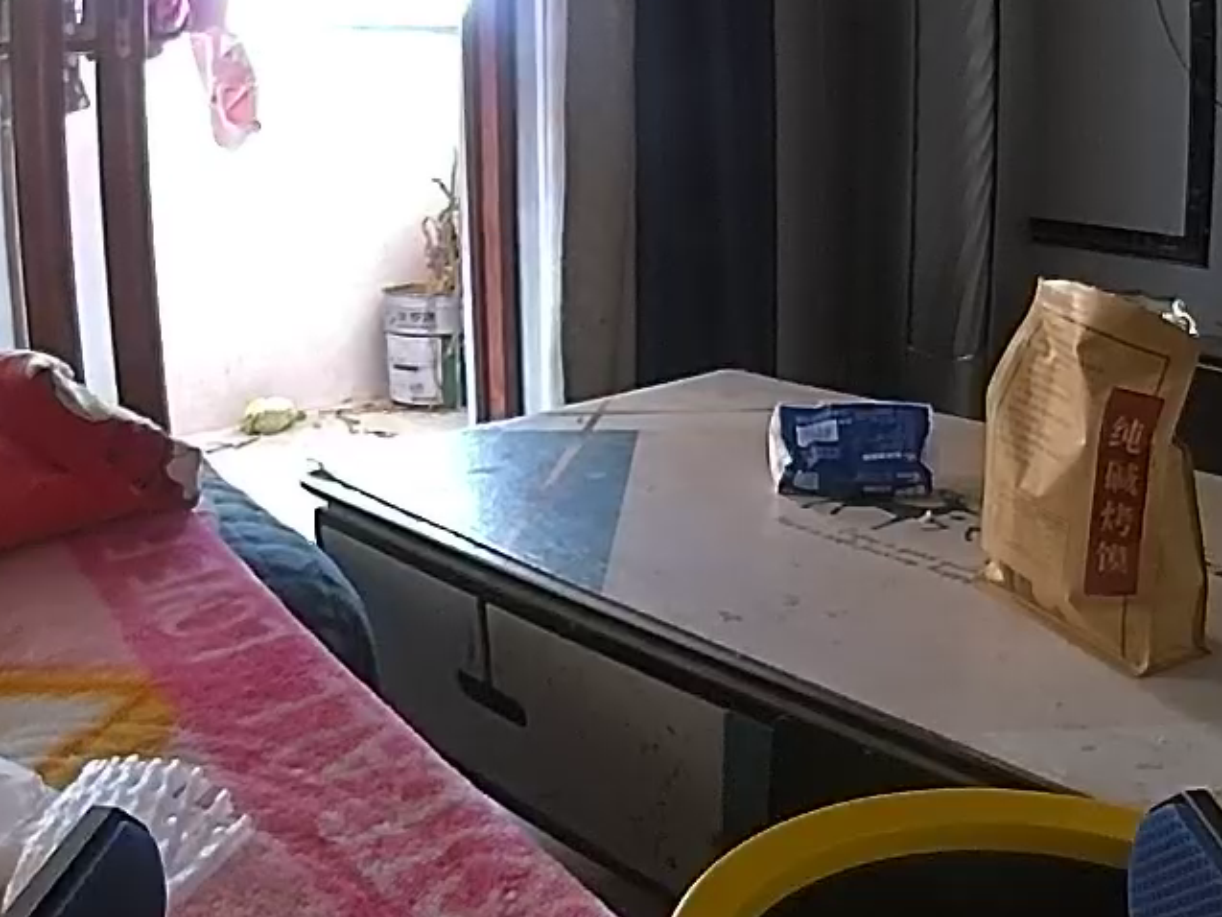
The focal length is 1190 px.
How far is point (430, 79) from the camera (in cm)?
281.5
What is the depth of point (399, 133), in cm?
283.9
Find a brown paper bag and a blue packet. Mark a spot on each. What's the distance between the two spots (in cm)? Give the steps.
Brown paper bag: pixel (1092, 532), depth ~ 76.7 cm
Blue packet: pixel (869, 446), depth ~ 114.5 cm
Difference in the image plane ~ 11.0 cm
Depth difference = 114.5 - 76.7 = 37.8 cm
Straight-line distance = sqrt(difference in the image plane**2 + depth difference**2) = sqrt(11.0**2 + 37.8**2) = 39.4 cm
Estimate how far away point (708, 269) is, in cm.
216.5
